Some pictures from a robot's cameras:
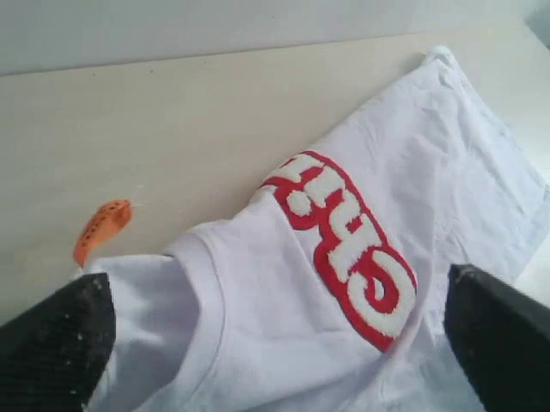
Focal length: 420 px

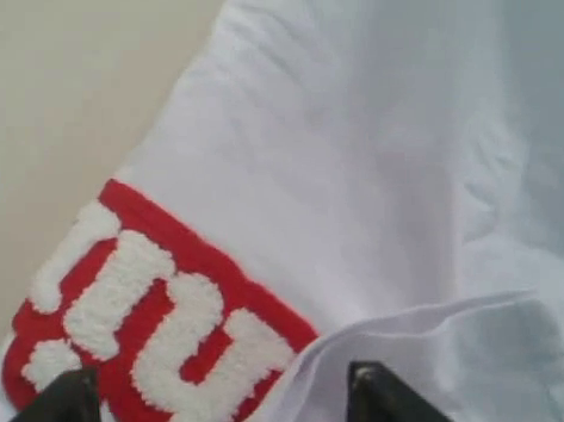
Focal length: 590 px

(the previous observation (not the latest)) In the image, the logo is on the right.
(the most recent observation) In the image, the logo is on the left.
